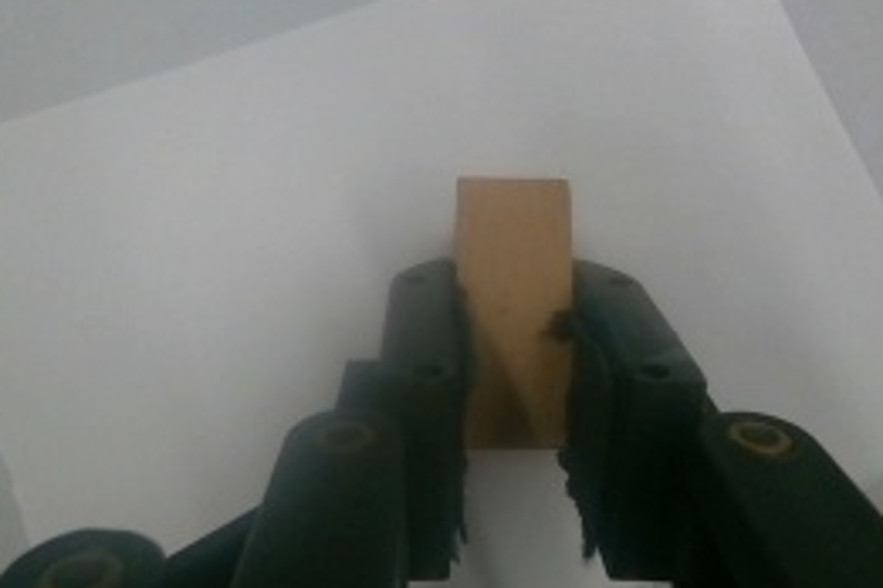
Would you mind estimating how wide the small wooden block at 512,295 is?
I'd put it at 0.5 inches.
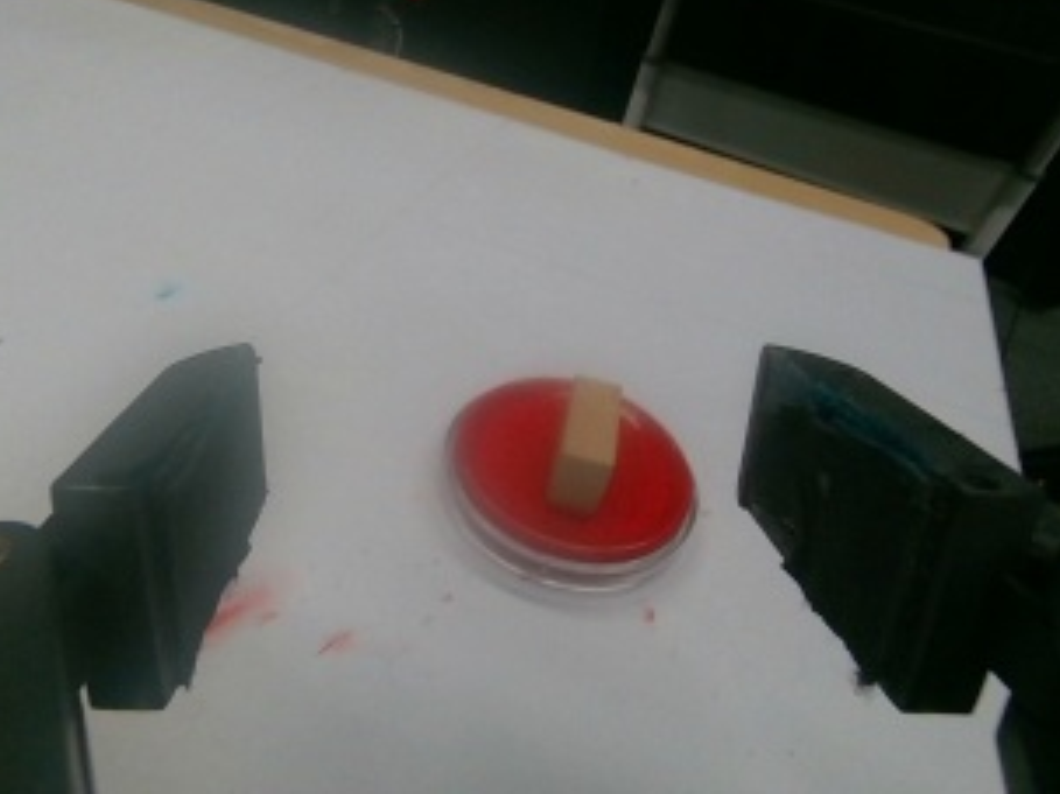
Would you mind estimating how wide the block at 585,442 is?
I'd put it at 0.6 inches.
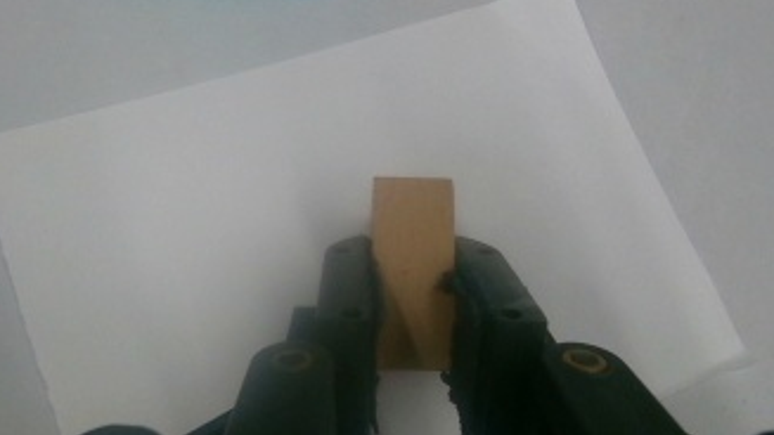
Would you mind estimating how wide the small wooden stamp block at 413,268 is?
I'd put it at 0.5 inches.
